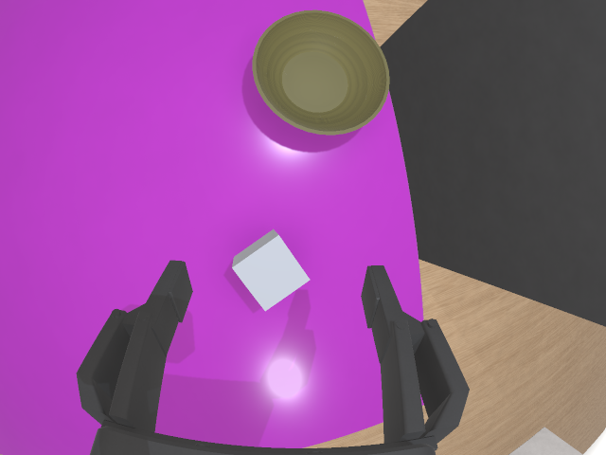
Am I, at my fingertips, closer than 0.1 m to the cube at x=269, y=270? Yes
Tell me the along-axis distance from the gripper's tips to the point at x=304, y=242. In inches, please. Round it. 4
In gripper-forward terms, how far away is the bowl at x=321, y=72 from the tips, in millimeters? 172
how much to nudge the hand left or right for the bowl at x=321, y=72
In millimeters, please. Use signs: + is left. -34
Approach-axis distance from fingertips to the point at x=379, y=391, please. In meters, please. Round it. 0.03
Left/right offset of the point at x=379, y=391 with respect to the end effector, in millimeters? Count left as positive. -103
